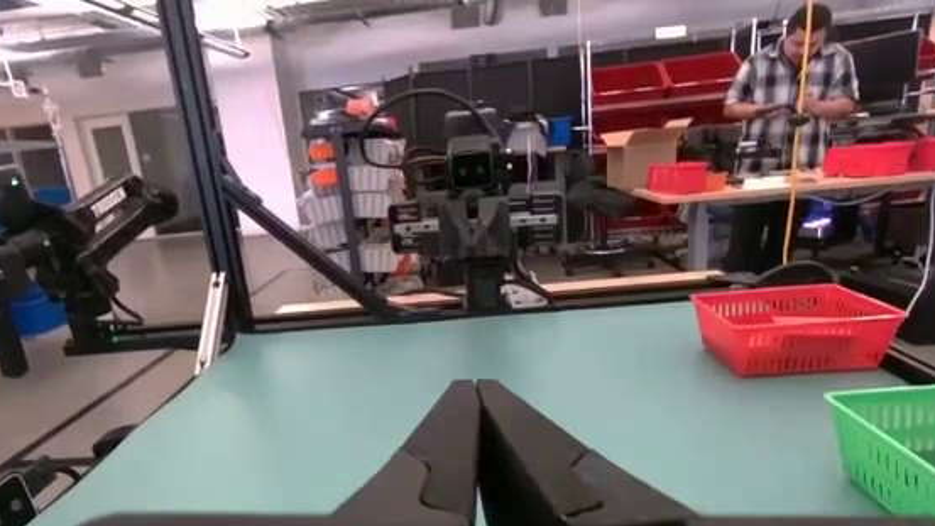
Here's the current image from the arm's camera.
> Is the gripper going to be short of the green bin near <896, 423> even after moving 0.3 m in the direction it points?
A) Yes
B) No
B)
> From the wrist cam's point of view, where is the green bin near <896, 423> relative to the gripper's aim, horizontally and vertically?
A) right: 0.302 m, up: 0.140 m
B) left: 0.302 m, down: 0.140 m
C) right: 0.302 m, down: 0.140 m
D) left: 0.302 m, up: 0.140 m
C)
